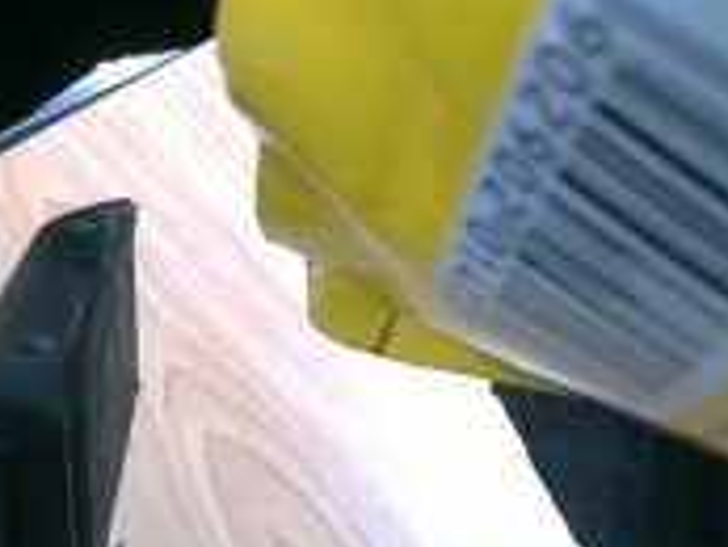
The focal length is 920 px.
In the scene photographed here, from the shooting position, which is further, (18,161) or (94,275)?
(18,161)

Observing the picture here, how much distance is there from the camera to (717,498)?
0.251ft

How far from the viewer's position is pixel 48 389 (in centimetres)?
7.2

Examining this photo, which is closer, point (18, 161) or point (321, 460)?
point (321, 460)

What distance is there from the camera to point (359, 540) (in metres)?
0.235

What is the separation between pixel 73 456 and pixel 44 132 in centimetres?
31.6

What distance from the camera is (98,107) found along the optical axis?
36.7 centimetres

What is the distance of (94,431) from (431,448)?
0.178 m

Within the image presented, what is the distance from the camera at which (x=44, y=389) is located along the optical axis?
0.072 meters

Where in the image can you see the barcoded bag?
(721, 39)

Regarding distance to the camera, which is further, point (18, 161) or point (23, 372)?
point (18, 161)

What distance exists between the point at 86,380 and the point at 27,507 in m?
0.011

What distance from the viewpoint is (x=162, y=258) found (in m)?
0.307

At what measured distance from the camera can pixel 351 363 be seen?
0.270 meters

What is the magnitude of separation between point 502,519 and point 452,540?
0.014m

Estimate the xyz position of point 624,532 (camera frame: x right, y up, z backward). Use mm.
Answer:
(21, -21, -80)

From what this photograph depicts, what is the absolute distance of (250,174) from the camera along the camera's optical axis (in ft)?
1.075

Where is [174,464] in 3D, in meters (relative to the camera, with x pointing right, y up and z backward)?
(-0.054, -0.054, -0.256)
